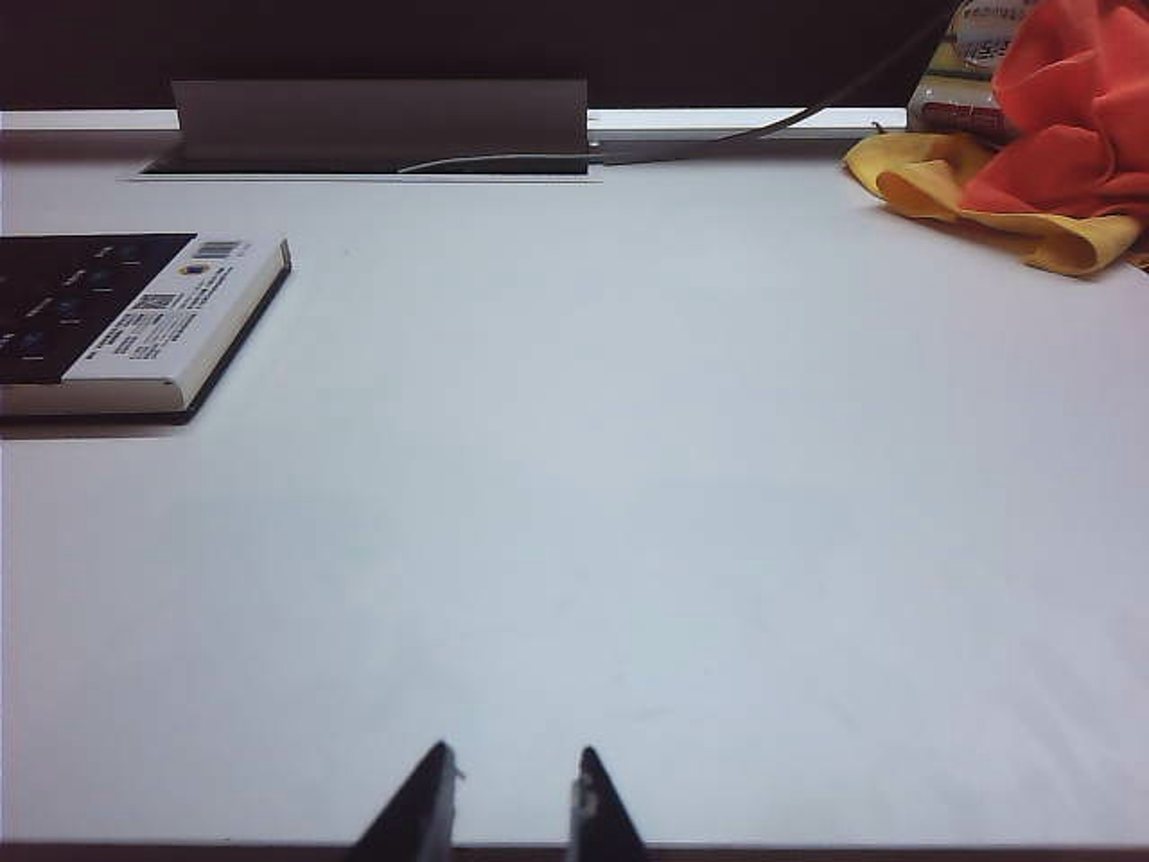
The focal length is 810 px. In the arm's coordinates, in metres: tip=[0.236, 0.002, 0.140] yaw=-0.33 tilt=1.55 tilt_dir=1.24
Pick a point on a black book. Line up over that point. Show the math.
Black book: at (108, 315)
Going straight down, the gripper lands: below the picture
Offset right in the picture ≈ -0.242 m
Offset up in the picture ≈ 0.312 m
Picture right, in the arm's axes = (cos(yaw), sin(yaw)) = (cos(-0.33), sin(-0.33)) = (0.946, -0.324)
Picture up, in the arm's axes = (-sin(yaw), cos(yaw)) = (0.324, 0.946)
Move = offset right × picture right + offset up × picture up = -0.242 × (0.946, -0.324) + 0.312 × (0.324, 0.946) = (-0.128, 0.374) m
New position = tip + move = (0.236, 0.002) + (-0.128, 0.374) = (0.108, 0.376) m
Length of the move = √((-0.128)² + 0.374²) = 0.395 m
Lined up before moving (within 0.02 m)? 0.395 ≥ 0.02, so no
